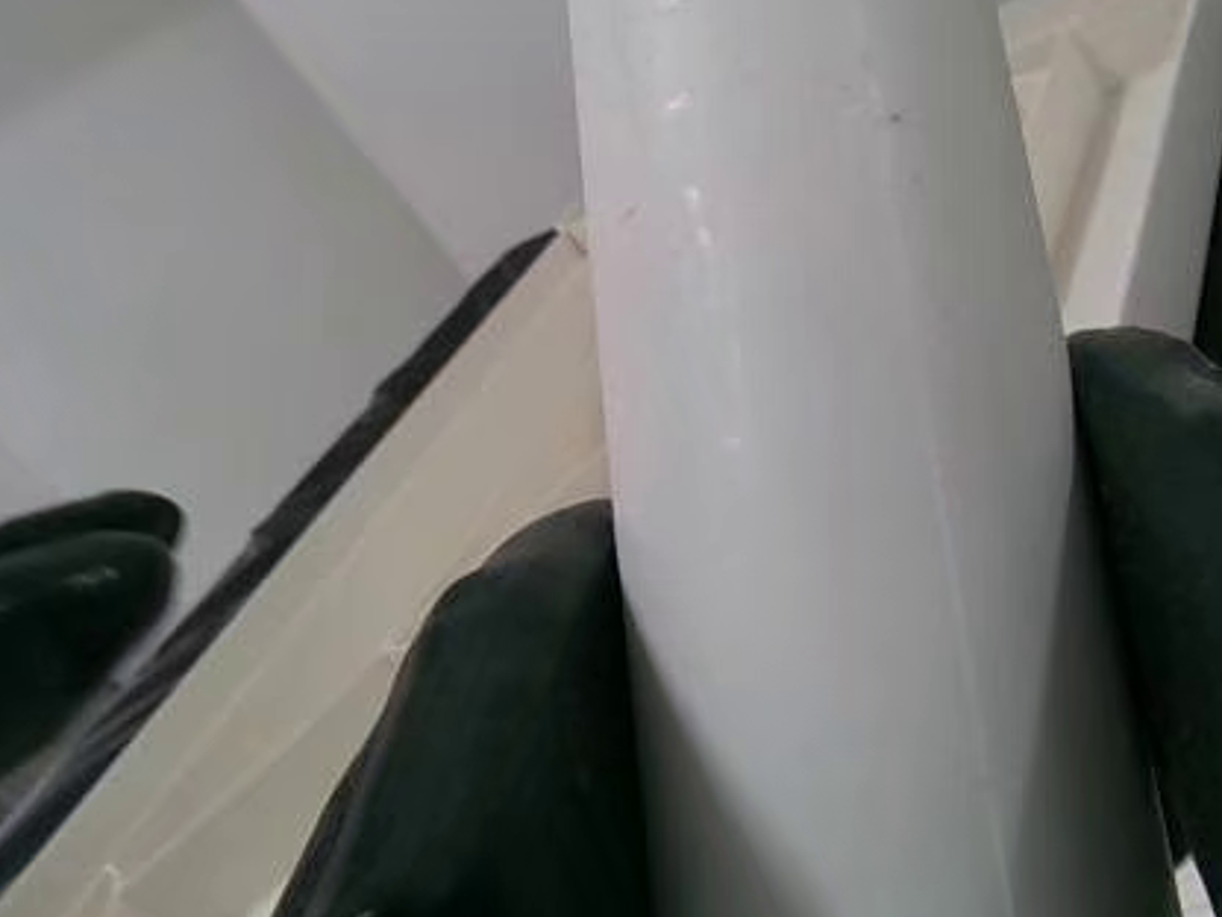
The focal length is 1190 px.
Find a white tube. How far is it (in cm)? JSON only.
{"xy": [906, 847], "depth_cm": 6.6}
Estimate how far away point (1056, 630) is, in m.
0.072
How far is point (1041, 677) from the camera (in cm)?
7.1
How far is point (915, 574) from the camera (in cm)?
7.0
